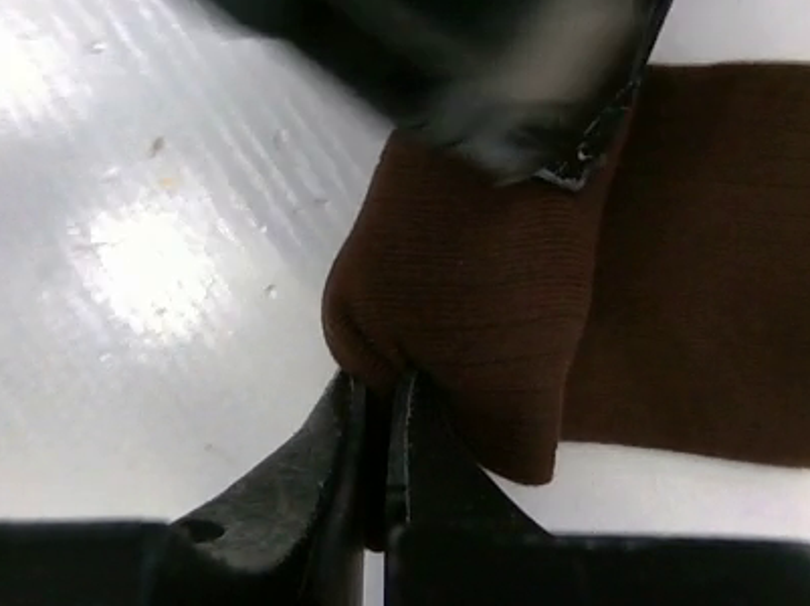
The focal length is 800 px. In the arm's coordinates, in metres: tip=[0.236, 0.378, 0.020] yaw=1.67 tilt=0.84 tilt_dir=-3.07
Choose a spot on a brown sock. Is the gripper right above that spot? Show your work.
Brown sock: pixel (808, 289)
Going straight down, the gripper lands at: (386, 378)
Gap right in the picture ≈ 0.083 m
Gap up in the picture ≈ 0.018 m
Picture right, in the arm's axes = (cos(yaw), sin(yaw)) = (cos(1.67), sin(1.67)) = (-0.099, 0.995)
Picture up, in the arm's axes = (-sin(yaw), cos(yaw)) = (-0.995, -0.099)
Move = gap right × picture right + gap up × picture up = 0.083 × (-0.099, 0.995) + 0.018 × (-0.995, -0.099) = (-0.026, 0.081) m
New position = tip + move = (0.236, 0.378) + (-0.026, 0.081) = (0.210, 0.459) m
Length of the move = √((-0.026)² + 0.081²) = 0.085 m
Lined up (within 0.02 m)? 0.085 ≥ 0.02, so no
